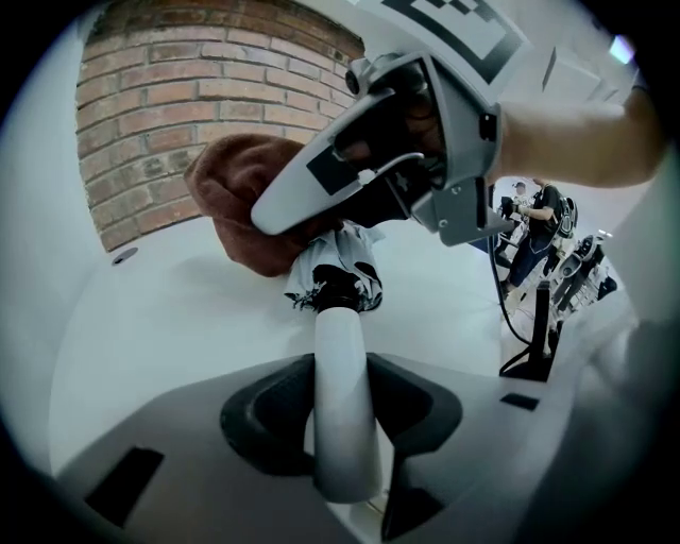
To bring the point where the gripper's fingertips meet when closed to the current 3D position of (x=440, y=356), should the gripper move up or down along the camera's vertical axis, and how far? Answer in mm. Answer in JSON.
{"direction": "down", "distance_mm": 21}

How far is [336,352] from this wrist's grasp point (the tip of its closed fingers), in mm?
34

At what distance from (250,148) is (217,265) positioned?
0.514 feet

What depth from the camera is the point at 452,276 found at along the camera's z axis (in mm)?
226

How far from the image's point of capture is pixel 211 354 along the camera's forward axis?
9.8cm

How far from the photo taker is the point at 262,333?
12.3 centimetres

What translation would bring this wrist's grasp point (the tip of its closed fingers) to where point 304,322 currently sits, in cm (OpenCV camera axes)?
(-4.0, -0.9, 2.8)

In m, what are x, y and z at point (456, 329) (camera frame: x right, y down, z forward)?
(0.123, 0.061, 0.143)

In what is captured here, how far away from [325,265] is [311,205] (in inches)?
1.56

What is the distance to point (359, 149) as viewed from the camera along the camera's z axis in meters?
0.079

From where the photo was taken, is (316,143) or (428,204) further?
(428,204)

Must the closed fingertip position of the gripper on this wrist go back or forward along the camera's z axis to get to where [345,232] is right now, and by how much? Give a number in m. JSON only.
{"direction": "forward", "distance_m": 0.029}

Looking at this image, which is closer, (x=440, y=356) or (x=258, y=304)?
(x=440, y=356)

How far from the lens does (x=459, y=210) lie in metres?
0.098

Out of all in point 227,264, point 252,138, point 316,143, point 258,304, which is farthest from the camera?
point 227,264

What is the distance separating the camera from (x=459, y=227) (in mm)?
104

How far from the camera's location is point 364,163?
0.275 ft

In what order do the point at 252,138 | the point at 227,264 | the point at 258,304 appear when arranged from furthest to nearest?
the point at 227,264 → the point at 258,304 → the point at 252,138

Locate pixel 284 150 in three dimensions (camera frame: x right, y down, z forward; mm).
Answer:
(-44, -97, 105)

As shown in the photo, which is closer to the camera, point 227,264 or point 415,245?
point 227,264

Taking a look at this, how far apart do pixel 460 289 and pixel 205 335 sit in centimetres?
30.7

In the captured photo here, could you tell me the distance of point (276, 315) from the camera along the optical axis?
0.460 ft

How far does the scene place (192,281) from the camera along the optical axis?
6.20 inches

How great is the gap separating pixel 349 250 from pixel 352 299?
0.037 metres

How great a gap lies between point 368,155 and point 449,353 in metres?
0.170

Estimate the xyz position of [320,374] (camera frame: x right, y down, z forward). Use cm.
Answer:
(-1.0, 5.3, 7.5)

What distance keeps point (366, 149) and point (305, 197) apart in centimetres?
4.7
